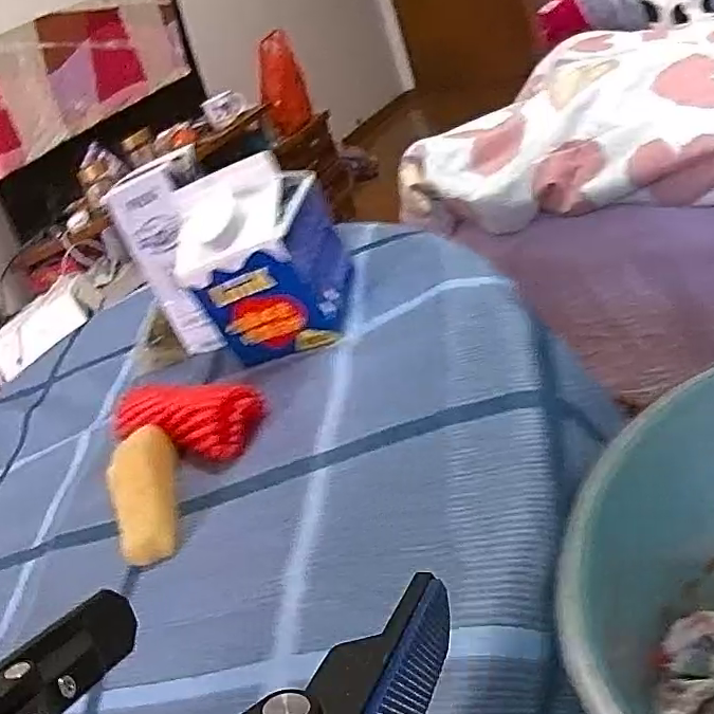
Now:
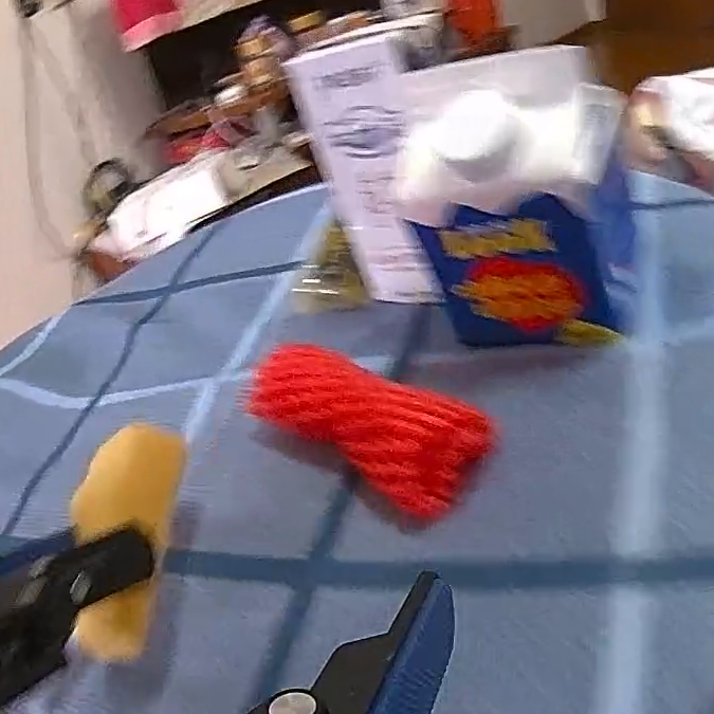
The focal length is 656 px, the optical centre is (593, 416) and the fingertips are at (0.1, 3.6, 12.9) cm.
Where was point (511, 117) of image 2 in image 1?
[235, 206]
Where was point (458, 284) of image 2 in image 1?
[228, 325]
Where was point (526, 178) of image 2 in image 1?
[245, 243]
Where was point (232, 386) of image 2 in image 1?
[100, 429]
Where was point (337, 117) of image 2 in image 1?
[141, 228]
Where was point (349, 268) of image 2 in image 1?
[170, 335]
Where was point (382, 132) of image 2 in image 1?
[169, 232]
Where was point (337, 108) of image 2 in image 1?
[140, 222]
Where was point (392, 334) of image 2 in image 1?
[201, 372]
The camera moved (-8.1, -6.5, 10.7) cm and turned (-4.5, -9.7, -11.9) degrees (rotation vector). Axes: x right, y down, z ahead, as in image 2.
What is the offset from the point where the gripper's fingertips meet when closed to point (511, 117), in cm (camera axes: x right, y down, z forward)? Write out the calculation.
Same point in image 1: (235, 206)
Lens distortion: too large to triangulate
Depth by eye ≈ 19.7 cm
Right of the camera ≈ -2.7 cm
Down from the camera ≈ -9.7 cm
From the fingertips = (right, down, depth) − fingertips = (-2.7, -9.7, 19.7) − (0.1, 3.6, 12.9) = (-2.8, -13.3, 6.8) cm
Between the fingers? no
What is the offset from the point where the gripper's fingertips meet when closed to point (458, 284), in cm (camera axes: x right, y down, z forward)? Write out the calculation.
Same point in image 1: (228, 325)
Lens distortion: too large to triangulate
Depth by eye ≈ 24.9 cm
Right of the camera ≈ -5.3 cm
Down from the camera ≈ -5.2 cm
From the fingertips = (right, down, depth) − fingertips = (-5.3, -5.2, 24.9) − (0.1, 3.6, 12.9) = (-5.4, -8.8, 12.0) cm
Between the fingers? no
